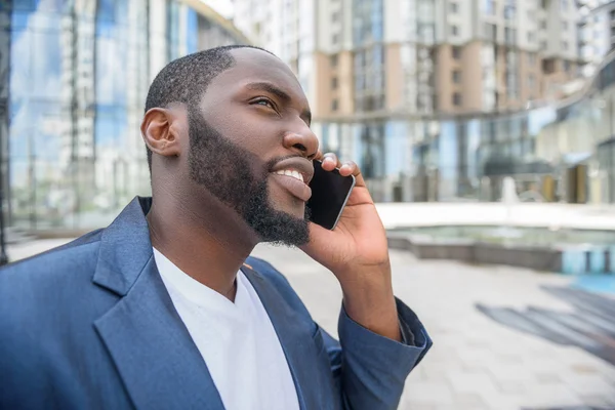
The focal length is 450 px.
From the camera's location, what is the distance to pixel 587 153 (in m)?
30.4

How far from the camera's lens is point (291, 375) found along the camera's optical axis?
1218 millimetres

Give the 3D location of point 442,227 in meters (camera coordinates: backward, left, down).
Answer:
(-17.25, -5.15, 0.84)

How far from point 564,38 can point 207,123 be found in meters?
64.0

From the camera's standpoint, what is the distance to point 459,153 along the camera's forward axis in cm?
4172

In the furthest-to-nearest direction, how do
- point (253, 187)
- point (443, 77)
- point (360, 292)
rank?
point (443, 77)
point (360, 292)
point (253, 187)

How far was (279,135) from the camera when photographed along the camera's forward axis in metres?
1.18

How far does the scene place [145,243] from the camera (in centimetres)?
105

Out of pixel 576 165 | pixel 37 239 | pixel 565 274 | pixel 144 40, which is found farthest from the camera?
pixel 576 165

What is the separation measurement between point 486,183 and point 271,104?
141 feet

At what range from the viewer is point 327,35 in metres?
46.5

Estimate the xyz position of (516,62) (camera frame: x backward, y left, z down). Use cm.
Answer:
(-4941, -2280, -1563)

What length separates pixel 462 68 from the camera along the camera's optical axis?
46.7 meters

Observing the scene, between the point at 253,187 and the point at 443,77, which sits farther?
the point at 443,77

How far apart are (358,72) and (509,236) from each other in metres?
34.3

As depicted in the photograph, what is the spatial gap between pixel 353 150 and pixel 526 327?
37.3m

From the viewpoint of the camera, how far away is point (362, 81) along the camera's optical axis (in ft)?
149

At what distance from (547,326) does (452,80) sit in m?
44.6

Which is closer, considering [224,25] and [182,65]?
[182,65]

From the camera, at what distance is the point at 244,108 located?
1159 millimetres

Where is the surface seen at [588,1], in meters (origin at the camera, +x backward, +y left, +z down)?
(-54.09, -33.68, -24.35)

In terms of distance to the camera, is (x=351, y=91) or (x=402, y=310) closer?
(x=402, y=310)

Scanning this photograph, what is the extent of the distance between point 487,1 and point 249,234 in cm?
5414
